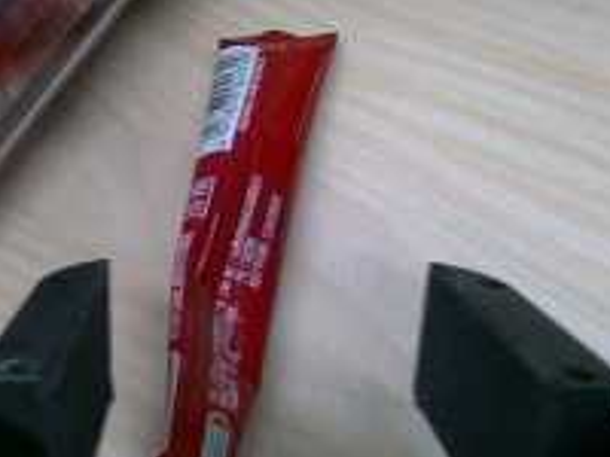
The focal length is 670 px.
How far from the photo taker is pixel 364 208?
13.9 centimetres

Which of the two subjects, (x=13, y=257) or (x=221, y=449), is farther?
(x=13, y=257)

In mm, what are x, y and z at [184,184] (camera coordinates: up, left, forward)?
(9, 26, 140)

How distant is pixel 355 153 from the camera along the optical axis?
0.146 meters

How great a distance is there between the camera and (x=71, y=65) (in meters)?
0.131

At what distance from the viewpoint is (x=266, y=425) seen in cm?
11.7

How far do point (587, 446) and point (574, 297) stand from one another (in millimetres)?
65

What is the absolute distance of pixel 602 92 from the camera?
0.513ft

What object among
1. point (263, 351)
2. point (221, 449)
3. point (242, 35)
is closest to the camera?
point (221, 449)

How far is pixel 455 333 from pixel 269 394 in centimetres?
4.3

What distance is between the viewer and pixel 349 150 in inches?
5.75

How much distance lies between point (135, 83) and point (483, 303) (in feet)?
0.329

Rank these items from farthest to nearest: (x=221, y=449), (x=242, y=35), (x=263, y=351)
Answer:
(x=242, y=35) → (x=263, y=351) → (x=221, y=449)

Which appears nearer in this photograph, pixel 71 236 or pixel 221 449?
pixel 221 449

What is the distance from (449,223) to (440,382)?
5.2 cm

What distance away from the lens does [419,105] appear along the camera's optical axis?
0.153 m

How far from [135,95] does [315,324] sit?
6.8cm

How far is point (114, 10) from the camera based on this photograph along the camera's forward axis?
0.135 m

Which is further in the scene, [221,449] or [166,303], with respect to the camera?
[166,303]

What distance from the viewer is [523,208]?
141 millimetres

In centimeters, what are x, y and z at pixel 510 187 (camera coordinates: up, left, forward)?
(0.8, -4.1, 14.4)

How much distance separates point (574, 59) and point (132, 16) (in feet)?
0.338

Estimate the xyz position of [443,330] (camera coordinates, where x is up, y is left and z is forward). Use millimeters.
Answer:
(-14, -18, 92)
